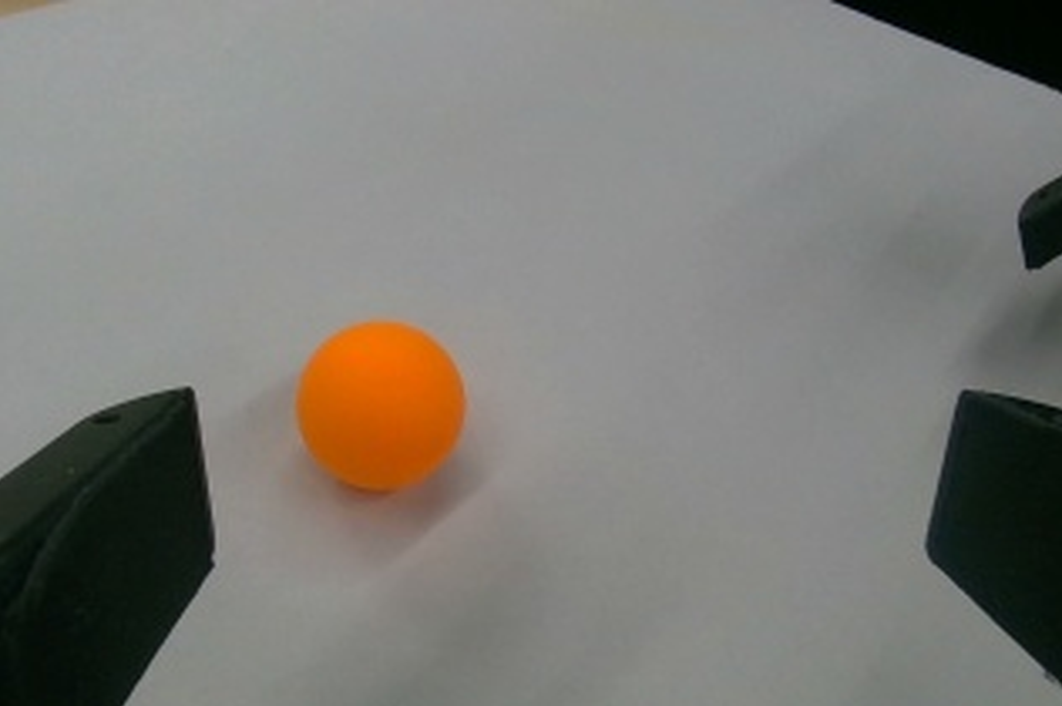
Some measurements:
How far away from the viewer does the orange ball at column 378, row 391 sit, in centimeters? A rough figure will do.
16 centimeters
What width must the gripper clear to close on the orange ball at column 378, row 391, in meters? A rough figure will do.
0.04 meters
